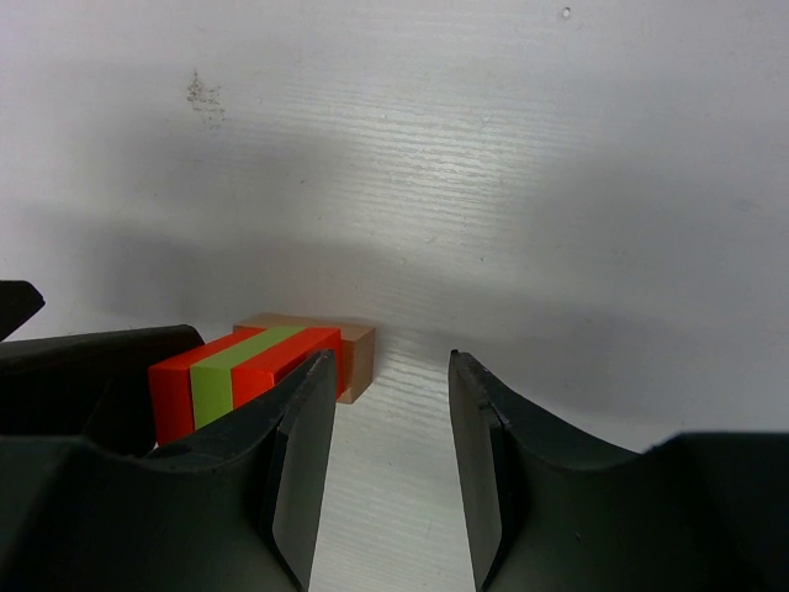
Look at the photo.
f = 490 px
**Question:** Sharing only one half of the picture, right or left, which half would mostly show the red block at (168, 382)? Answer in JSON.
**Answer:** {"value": "left"}

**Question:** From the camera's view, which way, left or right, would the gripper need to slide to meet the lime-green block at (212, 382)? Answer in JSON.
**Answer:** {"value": "left"}

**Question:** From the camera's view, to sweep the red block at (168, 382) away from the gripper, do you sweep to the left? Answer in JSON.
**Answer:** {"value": "yes"}

